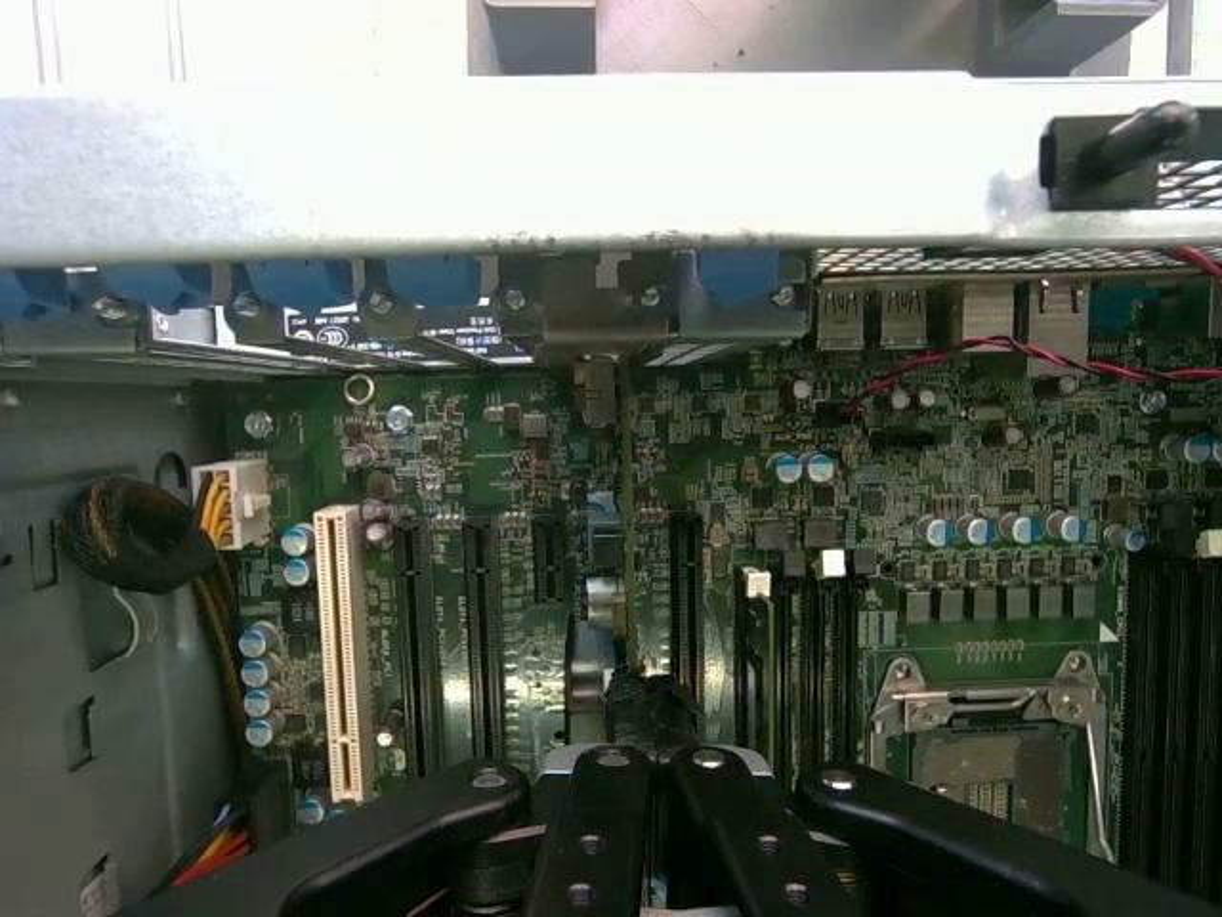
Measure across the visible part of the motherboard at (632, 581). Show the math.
Real size ≈ 27.5 cm
Endpoints: (237, 564), (1126, 604)
Size in pixels = √((1126 − 237)² + (604 − 564)²) = 890 px
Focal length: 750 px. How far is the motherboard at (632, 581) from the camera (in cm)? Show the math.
Depth = focal length × real size ÷ size in pixels = 750 × 27.5 ÷ 890 = 23.2 cm
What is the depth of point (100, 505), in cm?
16.4
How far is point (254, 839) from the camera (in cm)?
21.0
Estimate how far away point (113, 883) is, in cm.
17.7
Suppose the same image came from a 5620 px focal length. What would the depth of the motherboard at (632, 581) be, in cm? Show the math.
Depth = focal length × real size ÷ size in pixels = 5620 × 27.5 ÷ 890 = 173.7 cm
